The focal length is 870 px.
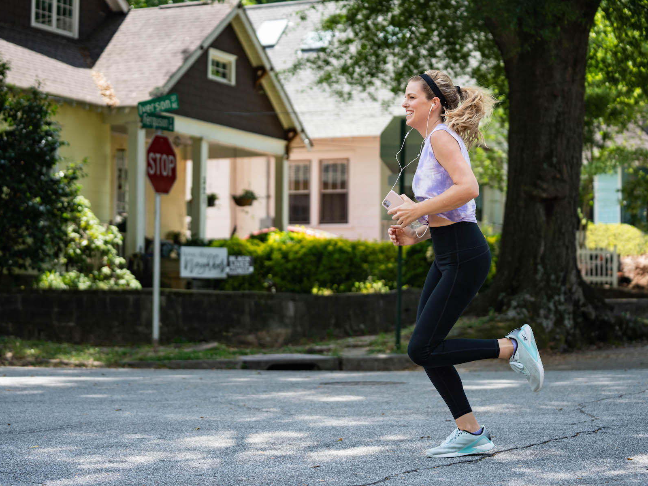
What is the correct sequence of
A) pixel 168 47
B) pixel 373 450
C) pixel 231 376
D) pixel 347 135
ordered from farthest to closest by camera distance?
pixel 347 135 > pixel 168 47 > pixel 231 376 > pixel 373 450

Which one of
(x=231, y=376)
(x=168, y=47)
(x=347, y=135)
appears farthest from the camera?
(x=347, y=135)

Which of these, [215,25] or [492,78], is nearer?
[492,78]

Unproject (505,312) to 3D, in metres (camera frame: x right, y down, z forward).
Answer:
(2.51, 0.97, 12.12)

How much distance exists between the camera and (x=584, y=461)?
4364 mm

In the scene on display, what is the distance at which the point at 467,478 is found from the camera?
13.3ft

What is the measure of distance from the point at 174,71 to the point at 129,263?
167 inches

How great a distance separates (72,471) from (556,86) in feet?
31.7

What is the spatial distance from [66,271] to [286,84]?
1386cm

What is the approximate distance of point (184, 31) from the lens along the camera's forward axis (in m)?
20.7

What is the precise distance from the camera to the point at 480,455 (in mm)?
4604

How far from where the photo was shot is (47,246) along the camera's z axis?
49.1 ft

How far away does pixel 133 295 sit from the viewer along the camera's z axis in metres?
14.1

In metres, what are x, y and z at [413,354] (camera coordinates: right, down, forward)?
(0.45, 0.56, 4.42)

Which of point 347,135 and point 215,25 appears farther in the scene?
point 347,135

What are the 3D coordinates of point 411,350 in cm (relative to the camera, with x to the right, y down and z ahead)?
(44, 54, 441)

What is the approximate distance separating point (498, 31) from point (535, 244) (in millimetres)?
2997

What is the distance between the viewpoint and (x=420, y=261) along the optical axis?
17665 mm

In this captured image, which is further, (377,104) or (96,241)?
(377,104)

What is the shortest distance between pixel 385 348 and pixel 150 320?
4.05m

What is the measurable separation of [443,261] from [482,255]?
197mm

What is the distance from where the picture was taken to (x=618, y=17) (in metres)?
12.7

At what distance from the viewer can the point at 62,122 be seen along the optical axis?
17812 millimetres
